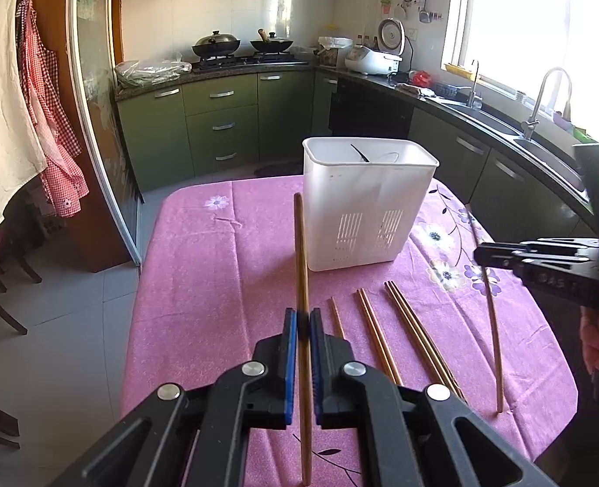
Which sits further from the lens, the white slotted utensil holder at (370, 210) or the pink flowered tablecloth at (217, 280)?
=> pink flowered tablecloth
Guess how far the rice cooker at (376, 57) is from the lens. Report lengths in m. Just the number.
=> 1.221
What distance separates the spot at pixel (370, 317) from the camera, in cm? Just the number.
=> 29.9
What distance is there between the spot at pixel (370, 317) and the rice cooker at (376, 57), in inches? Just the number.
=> 59.8
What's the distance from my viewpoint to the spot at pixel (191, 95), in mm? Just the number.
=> 1331
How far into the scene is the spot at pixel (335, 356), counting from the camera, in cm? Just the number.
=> 9.1
